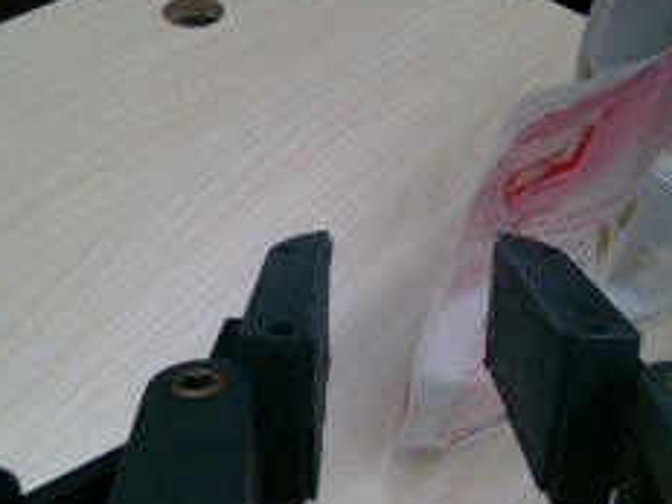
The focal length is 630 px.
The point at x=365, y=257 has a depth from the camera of 0.37 m.
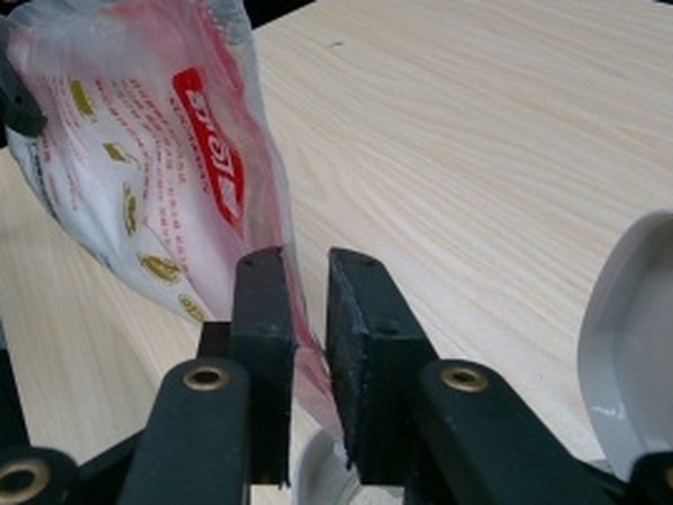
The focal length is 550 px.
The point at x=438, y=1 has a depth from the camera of 0.58 m.
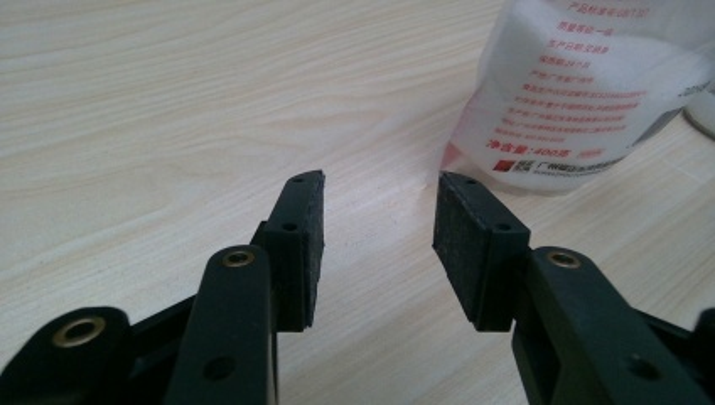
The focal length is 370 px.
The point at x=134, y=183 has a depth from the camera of 0.17 m.
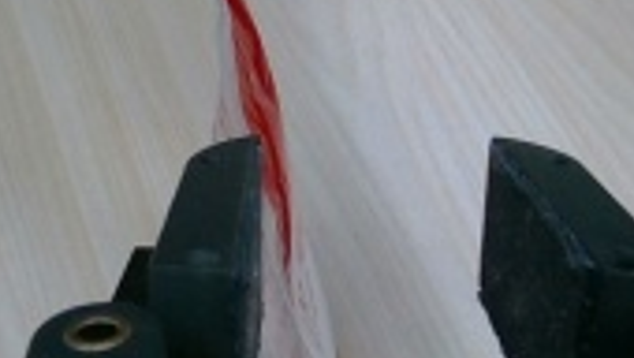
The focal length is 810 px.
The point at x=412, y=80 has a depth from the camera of 0.37 m.
